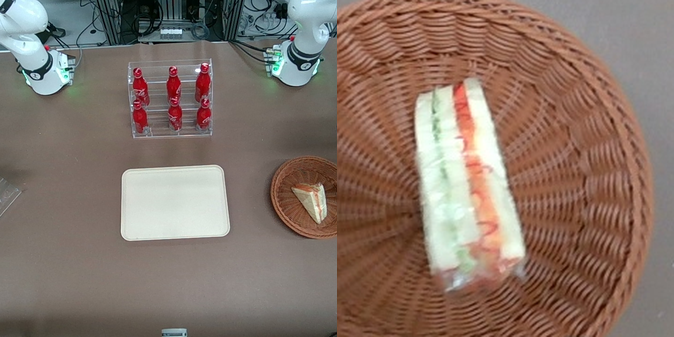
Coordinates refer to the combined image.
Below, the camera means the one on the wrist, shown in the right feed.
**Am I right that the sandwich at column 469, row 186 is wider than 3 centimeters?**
Yep.

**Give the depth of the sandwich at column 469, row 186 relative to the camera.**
0.318 meters.

